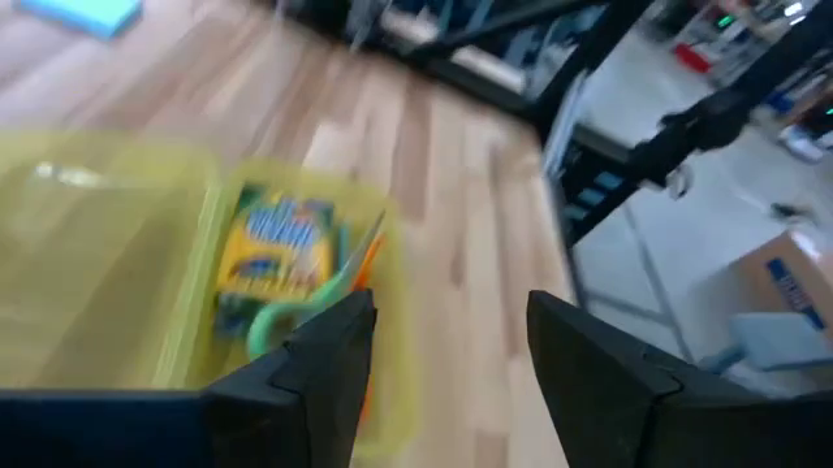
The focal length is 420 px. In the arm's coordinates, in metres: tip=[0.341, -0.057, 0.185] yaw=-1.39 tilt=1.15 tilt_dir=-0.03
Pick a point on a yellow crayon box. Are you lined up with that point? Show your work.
Yellow crayon box: pixel (280, 254)
Where the gripper would land if lowered vertically: below the picture
Offset right in the picture ~ -0.043 m
Offset up in the picture ~ 0.135 m
Picture right, in the arm's axes = (cos(yaw), sin(yaw)) = (cos(-1.39), sin(-1.39)) = (0.180, -0.984)
Picture up, in the arm's axes = (-sin(yaw), cos(yaw)) = (0.984, 0.180)
Move = offset right * picture right + offset up * picture up = -0.043 * (0.180, -0.984) + 0.135 * (0.984, 0.180) = (0.125, 0.067) m
New position = tip + move = (0.341, -0.057) + (0.125, 0.067) = (0.466, 0.010) m
Distance to move = sqrt(0.125**2 + 0.067**2) = 0.142 m
Lined up (within 0.02 m)? 0.142 >= 0.02, so no
